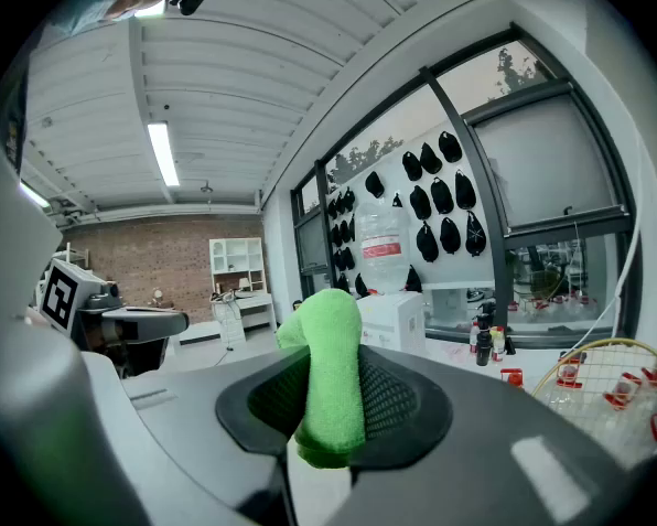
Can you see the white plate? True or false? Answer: False
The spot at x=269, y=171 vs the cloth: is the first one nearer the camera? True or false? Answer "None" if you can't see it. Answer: False
